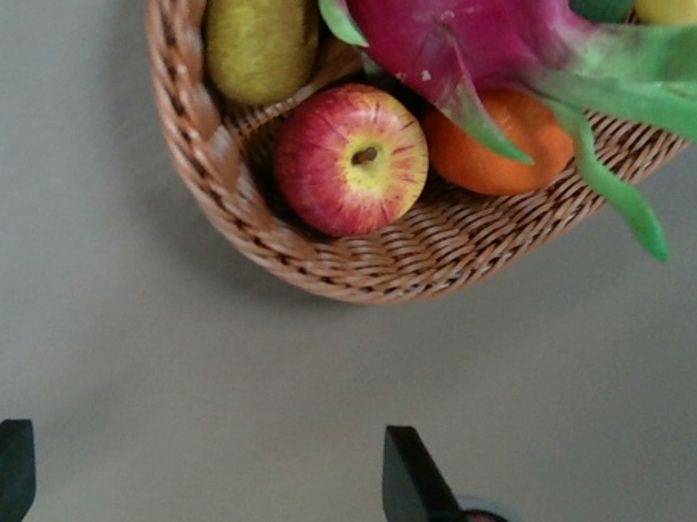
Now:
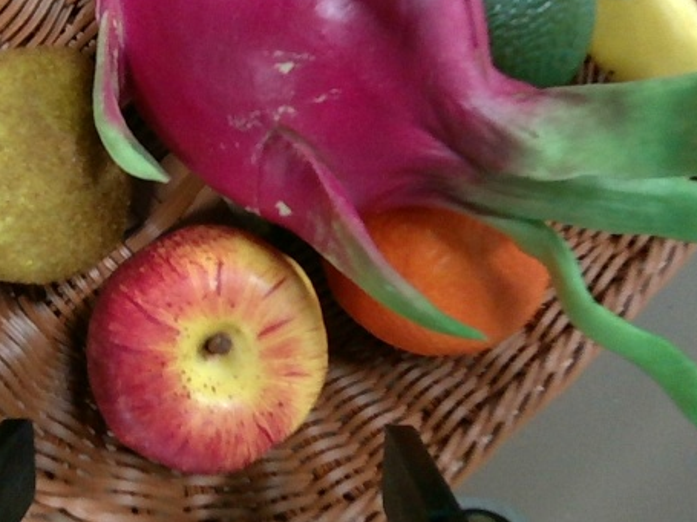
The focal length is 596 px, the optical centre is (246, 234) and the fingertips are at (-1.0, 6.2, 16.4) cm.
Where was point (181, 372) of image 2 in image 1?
[343, 167]
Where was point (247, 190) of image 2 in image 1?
[407, 61]
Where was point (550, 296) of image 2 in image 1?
[569, 173]
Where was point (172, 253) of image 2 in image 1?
[348, 95]
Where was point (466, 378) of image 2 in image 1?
[501, 217]
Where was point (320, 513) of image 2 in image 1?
[398, 277]
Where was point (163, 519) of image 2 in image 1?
[308, 257]
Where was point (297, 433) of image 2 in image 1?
[385, 235]
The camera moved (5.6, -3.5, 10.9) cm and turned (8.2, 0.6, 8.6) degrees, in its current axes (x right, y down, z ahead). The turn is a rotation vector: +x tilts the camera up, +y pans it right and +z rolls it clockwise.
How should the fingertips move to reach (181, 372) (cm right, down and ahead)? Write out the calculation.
In image 1: (343, 167)
Lens distortion: small
Without the rotation = (343, 167) rotated by (-8.2, -0.6, -8.6) degrees = (331, 239)
Shift in x = 331 - 181 = 150 px
Pixels from centre = 331 - 246 = 85 px
Depth = (focal length * move right - pixels from centre * move ahead) / shift = (596 * 5.6 - 85 * 10.9) / 150 = (3337.6 - 926.5) / 150 = 2411.1 / 150 = 16.1 cm
Right of the camera = (x - centre x) * depth / focal length = (181 - 246) * 16.1 / 596 = -1.8 cm
Down from the camera = (y - centre y) * depth / focal length = (372 - 234) * 16.1 / 596 = 3.7 cm
From the fingertips = (right, down, depth) - fingertips = (-1.8, 3.7, 16.1) - (-1.0, 6.2, 16.4) = (-0.8, -2.5, -0.3) cm
Between the fingers? no
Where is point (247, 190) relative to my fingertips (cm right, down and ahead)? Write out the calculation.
In image 1: (407, 61)
Lens distortion: small
Without the rotation = (407, 61) rotated by (-8.2, -0.6, -8.6) degrees = (375, 130)
Shift in x = 375 - 247 = 128 px
Pixels from centre = 375 - 246 = 129 px
Depth = (focal length * move right - pixels from centre * move ahead) / shift = (596 * 5.6 - 129 * 10.9) / 128 = (3337.6 - 1406.1) / 128 = 1931.5 / 128 = 15.1 cm
Right of the camera = (x - centre x) * depth / focal length = (247 - 246) * 15.1 / 596 = 0.0 cm
Down from the camera = (y - centre y) * depth / focal length = (190 - 234) * 15.1 / 596 = -1.1 cm
From the fingertips = (right, down, depth) - fingertips = (0.0, -1.1, 15.1) - (-1.0, 6.2, 16.4) = (1.0, -7.3, -1.3) cm
Between the fingers? no
